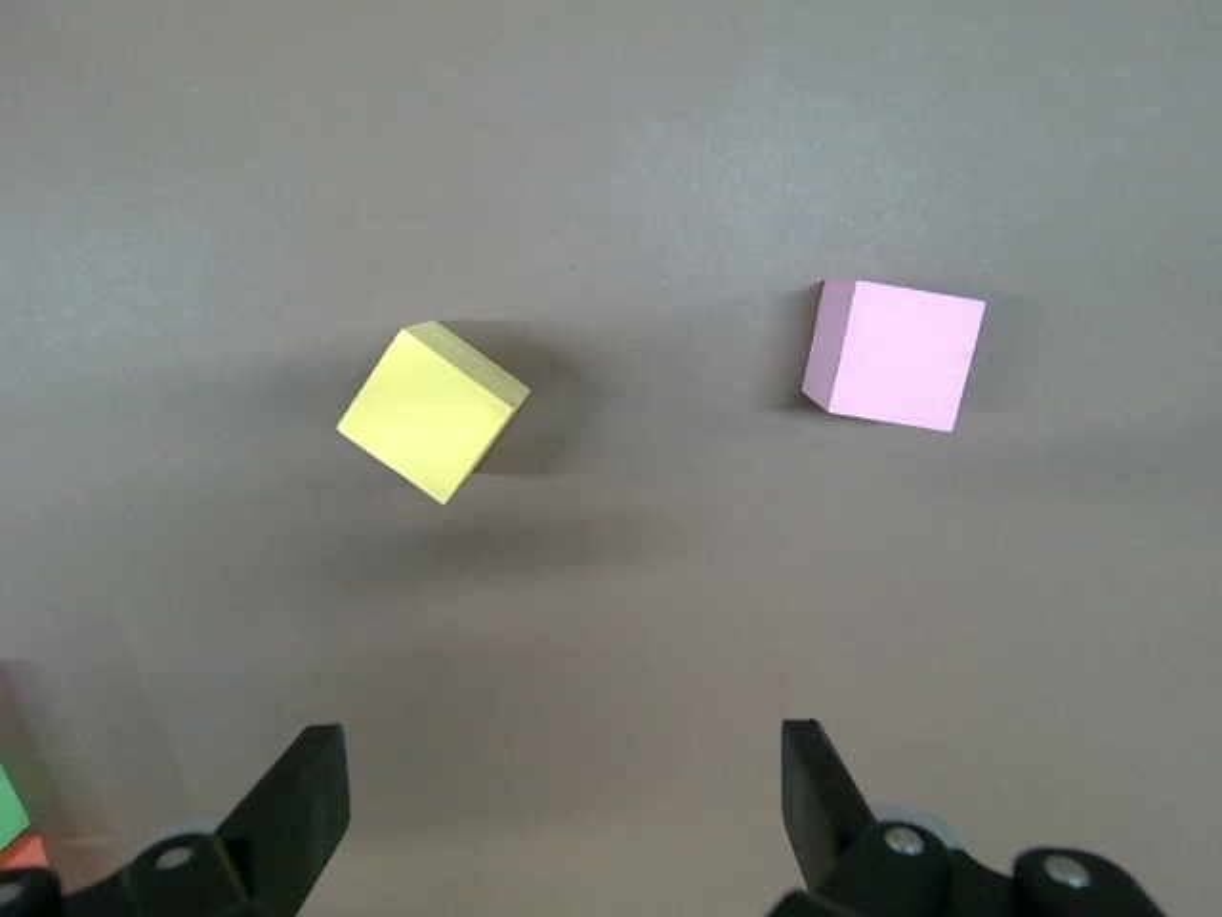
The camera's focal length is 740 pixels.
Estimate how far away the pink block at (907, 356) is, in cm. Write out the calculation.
Real size ~ 7.3 cm
Edges: (814, 341), (968, 367)
Size in the image = sqrt((968 - 814)**2 + (367 - 341)**2) = 156 px
Depth = focal length * real size / size in the image = 740 * 7.3 / 156 = 34.6 cm
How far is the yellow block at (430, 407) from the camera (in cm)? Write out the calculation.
Real size ~ 6.4 cm
Edges: (374, 367), (488, 448)
Size in the image = sqrt((488 - 374)**2 + (448 - 367)**2) = 140 px
Depth = focal length * real size / size in the image = 740 * 6.4 / 140 = 33.8 cm
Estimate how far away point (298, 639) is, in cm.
44.4
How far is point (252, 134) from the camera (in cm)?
37.5
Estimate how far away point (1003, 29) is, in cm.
35.2
